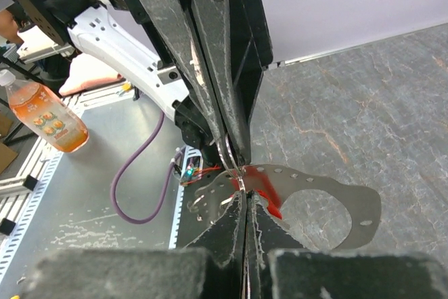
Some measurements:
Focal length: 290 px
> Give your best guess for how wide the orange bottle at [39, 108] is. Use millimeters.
Roughly 85mm
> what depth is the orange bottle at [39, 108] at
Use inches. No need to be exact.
Roughly 24in
